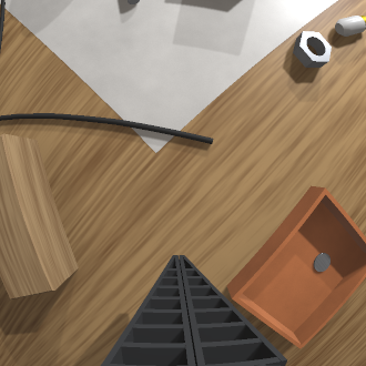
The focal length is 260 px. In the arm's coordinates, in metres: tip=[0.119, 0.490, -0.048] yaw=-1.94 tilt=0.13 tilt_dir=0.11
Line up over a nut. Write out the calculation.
Nut: at (316, 44)
Spot straight below the gripper: (178, 241)
Offset right in the image ≈ 0.133 m
Offset up in the image ≈ 0.192 m
Image right, in the arm's axes = (cos(yaw), sin(yaw)) = (cos(-1.94), sin(-1.94)) = (-0.361, -0.933)
Image up, in the arm's axes = (-sin(yaw), cos(yaw)) = (0.933, -0.361)
Move = offset right × image right + offset up × image up = 0.133 × (-0.361, -0.933) + 0.192 × (0.933, -0.361) = (0.131, -0.193) m
Goal = tip + move = (0.119, 0.490) + (0.131, -0.193) = (0.250, 0.297) m
Length of the move = √(0.131² + (-0.193)²) = 0.233 m
Lined up before moving (within 0.02 m)? 0.233 ≥ 0.02, so no
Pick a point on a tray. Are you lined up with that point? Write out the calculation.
Tray: at (296, 274)
Spot straight below the gripper: (178, 241)
Offset right in the image ≈ 0.115 m
Offset up in the image ≈ -0.033 m
Image right, in the arm's axes = (cos(yaw), sin(yaw)) = (cos(-1.94), sin(-1.94)) = (-0.361, -0.933)
Image up, in the arm's axes = (-sin(yaw), cos(yaw)) = (0.933, -0.361)
Move = offset right × image right + offset up × image up = 0.115 × (-0.361, -0.933) + (-0.033) × (0.933, -0.361) = (-0.072, -0.095) m
Goal = tip + move = (0.119, 0.490) + (-0.072, -0.095) = (0.047, 0.395) m
Length of the move = √((-0.072)² + (-0.095)²) = 0.119 m
Lined up (within 0.02 m)? 0.119 ≥ 0.02, so no
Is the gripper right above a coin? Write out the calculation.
Coin: at (322, 262)
Spot straight below the gripper: (178, 241)
Offset right in the image ≈ 0.141 m
Offset up in the image ≈ -0.021 m
Image right, in the arm's axes = (cos(yaw), sin(yaw)) = (cos(-1.94), sin(-1.94)) = (-0.361, -0.933)
Image up, in the arm's axes = (-sin(yaw), cos(yaw)) = (0.933, -0.361)
Move = offset right × image right + offset up × image up = 0.141 × (-0.361, -0.933) + (-0.021) × (0.933, -0.361) = (-0.070, -0.124) m
Goal = tip + move = (0.119, 0.490) + (-0.070, -0.124) = (0.049, 0.366) m
Length of the move = √((-0.070)² + (-0.124)²) = 0.142 m
Lined up (within 0.02 m)? 0.142 ≥ 0.02, so no
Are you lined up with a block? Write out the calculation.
Block: at (19, 216)
Spot straight below the gripper: (178, 241)
Offset right in the image ≈ -0.119 m
Offset up in the image ≈ 0.029 m
Image right, in the arm's axes = (cos(yaw), sin(yaw)) = (cos(-1.94), sin(-1.94)) = (-0.361, -0.933)
Image up, in the arm's axes = (-sin(yaw), cos(yaw)) = (0.933, -0.361)
Move = offset right × image right + offset up × image up = -0.119 × (-0.361, -0.933) + 0.029 × (0.933, -0.361) = (0.070, 0.101) m
Goal = tip + move = (0.119, 0.490) + (0.070, 0.101) = (0.189, 0.591) m
Length of the move = √(0.070² + 0.101²) = 0.123 m
Lined up (within 0.02 m)? 0.123 ≥ 0.02, so no
